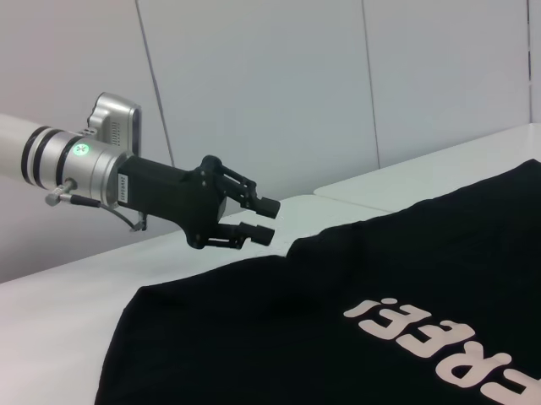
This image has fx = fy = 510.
### What distance separates the spot at pixel (476, 89) from the camera?
The depth at the spot at pixel (476, 89) is 41.5 inches.

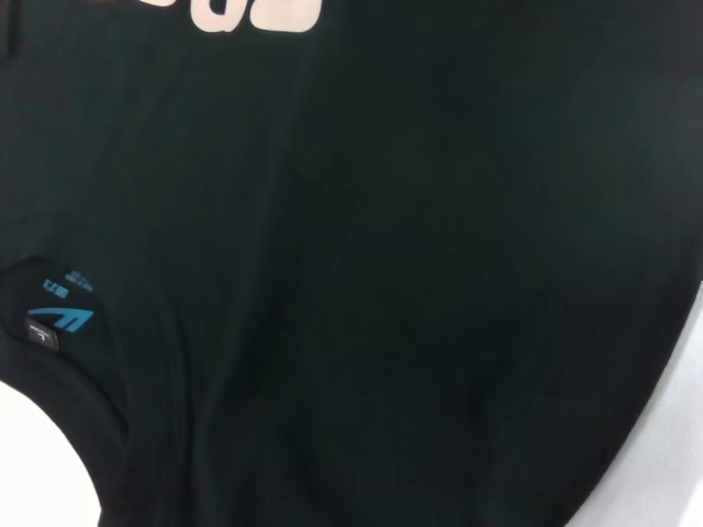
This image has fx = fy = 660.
### What distance separates the spot at pixel (520, 209) from the camera?
The depth at the spot at pixel (520, 209) is 8.6 inches.

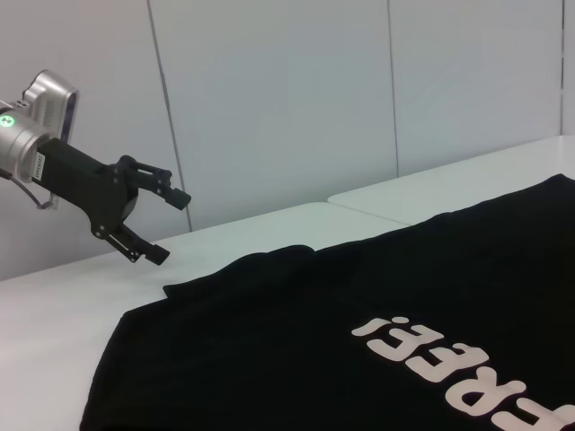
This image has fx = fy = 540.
### What distance separates the spot at pixel (504, 326) from the camera?
The depth at the spot at pixel (504, 326) is 16.8 inches.

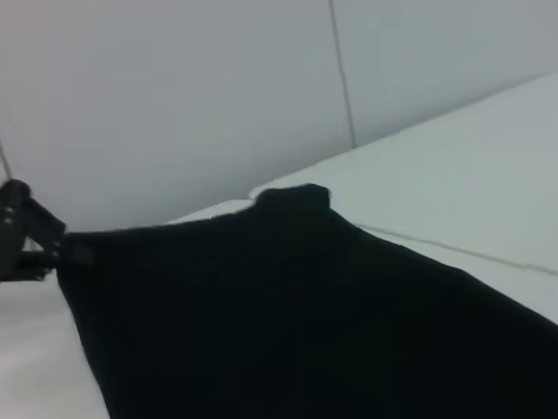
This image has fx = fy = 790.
### What distance separates the spot at pixel (336, 146) from the camera?
The depth at the spot at pixel (336, 146) is 37.8 inches.

